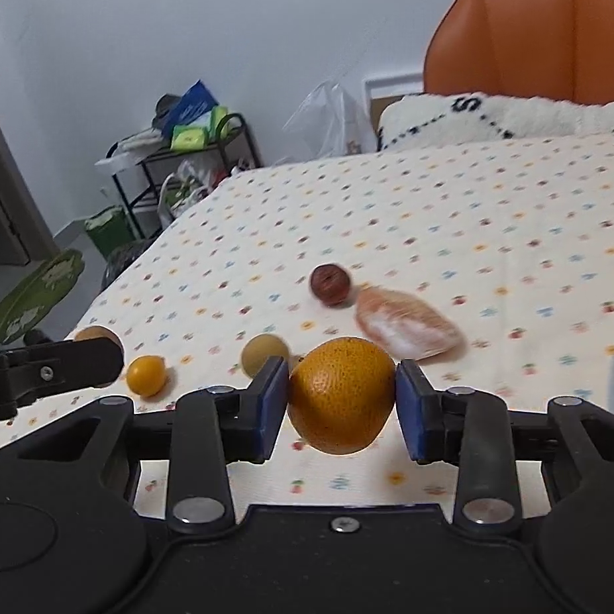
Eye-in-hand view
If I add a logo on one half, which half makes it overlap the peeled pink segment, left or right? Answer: Right.
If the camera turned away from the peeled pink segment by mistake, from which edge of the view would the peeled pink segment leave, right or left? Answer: Right.
